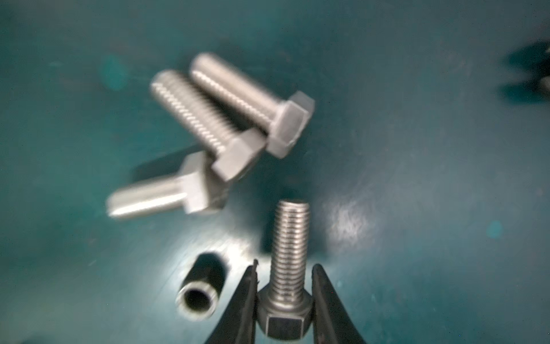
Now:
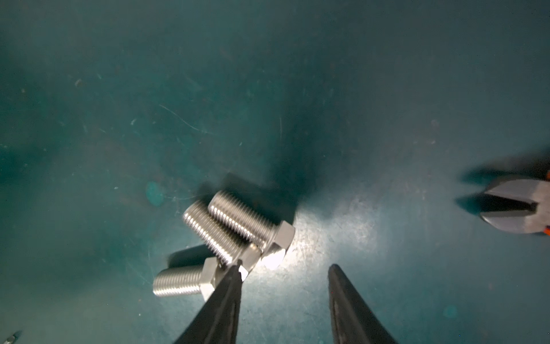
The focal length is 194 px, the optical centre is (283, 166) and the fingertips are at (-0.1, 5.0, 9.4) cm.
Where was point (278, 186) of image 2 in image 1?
[288, 58]
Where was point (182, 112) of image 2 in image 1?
out of view
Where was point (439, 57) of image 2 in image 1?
out of view
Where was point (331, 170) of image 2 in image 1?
[358, 35]
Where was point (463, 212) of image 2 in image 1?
[510, 98]
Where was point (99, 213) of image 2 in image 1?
[29, 106]
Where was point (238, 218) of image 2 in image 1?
[231, 87]
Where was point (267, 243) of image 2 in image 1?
[275, 120]
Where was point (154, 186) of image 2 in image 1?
[113, 62]
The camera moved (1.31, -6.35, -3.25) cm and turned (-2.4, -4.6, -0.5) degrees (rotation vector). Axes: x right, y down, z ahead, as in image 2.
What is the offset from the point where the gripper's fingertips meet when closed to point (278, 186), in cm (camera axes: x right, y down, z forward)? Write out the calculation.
In image 1: (288, 58)
Lens distortion: small
Corrected for the turn = (288, 58) rotated by (2.4, 4.6, 0.5) degrees = (305, 47)
Parallax in y = 47 − 186 = -139 px
Pixels from centre = 47 − 166 = -119 px
Depth = (focal length × move down − pixels from centre × move ahead) / parallax = (194 × (-6.35) − (-119) × (-3.25)) / (-139) = (-1231.9 − 386.75) / (-139) = -1618.65 / (-139) = 11.6 cm
Right of the camera = (x − centre x) × depth / focal length = (278 − 283) × 11.6 / 194 = -0.3 cm
Down from the camera = (y − centre y) × depth / focal length = (186 − 166) × 11.6 / 194 = 1.2 cm
Offset = (right, down, depth) − fingertips = (-0.3, 1.2, 11.6) − (-0.1, 5.0, 9.4) = (-0.2, -3.8, 2.2) cm
Between the fingers? no
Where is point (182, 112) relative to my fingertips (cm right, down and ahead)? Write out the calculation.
In image 1: out of view, so can't triangulate
Depth by eye ≈ 11.6 cm
Right of the camera ≈ -6.1 cm
Down from the camera ≈ -3.0 cm
Offset = (right, down, depth) − fingertips = (-6.1, -3.0, 11.6) − (-0.1, 5.0, 9.4) = (-6.0, -8.0, 2.2) cm
Between the fingers? no
